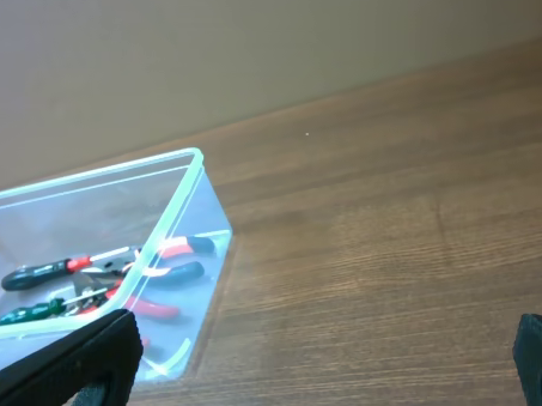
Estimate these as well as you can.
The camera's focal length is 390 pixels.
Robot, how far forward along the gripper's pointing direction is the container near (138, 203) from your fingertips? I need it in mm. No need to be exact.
284

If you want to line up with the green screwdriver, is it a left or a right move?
left

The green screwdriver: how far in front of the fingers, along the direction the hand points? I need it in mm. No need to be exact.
214

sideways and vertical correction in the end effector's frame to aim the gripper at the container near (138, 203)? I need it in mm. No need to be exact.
left by 197; down by 107

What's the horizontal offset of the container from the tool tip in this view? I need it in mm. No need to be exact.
left by 197

